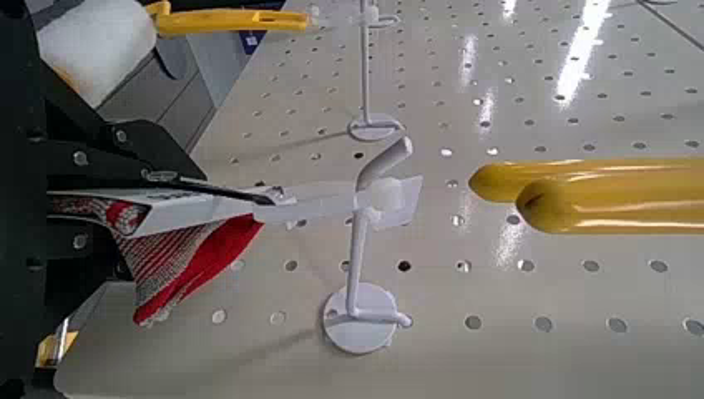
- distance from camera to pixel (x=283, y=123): 278 mm
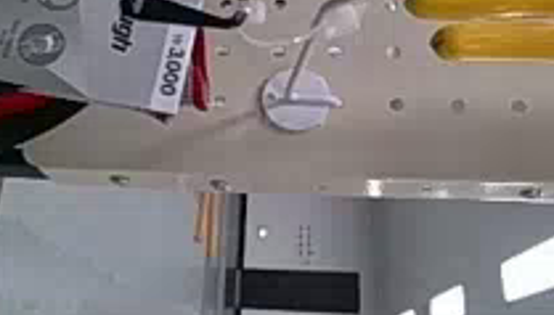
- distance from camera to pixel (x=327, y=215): 4243 mm
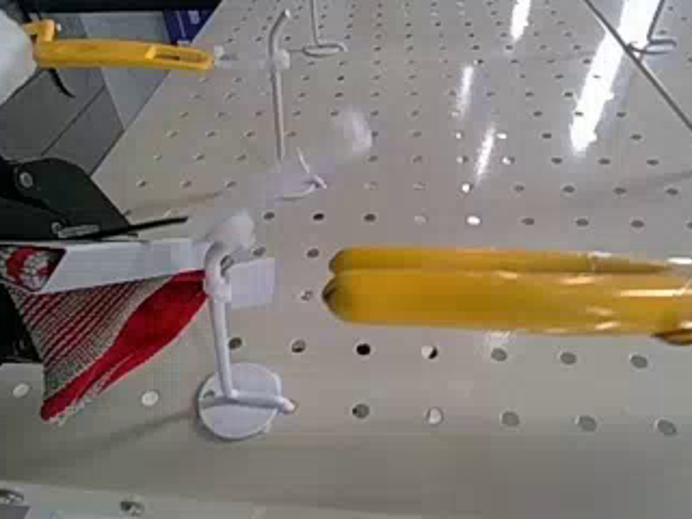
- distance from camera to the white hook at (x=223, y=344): 154 mm
